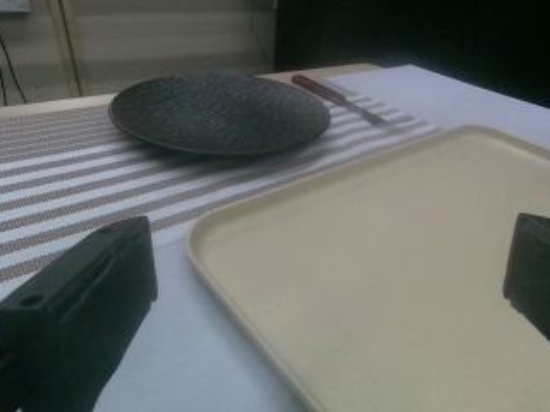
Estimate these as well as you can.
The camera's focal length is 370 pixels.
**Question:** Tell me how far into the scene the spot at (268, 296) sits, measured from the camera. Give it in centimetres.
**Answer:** 20.2 cm

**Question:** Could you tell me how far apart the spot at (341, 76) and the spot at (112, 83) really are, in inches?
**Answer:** 46.9 in

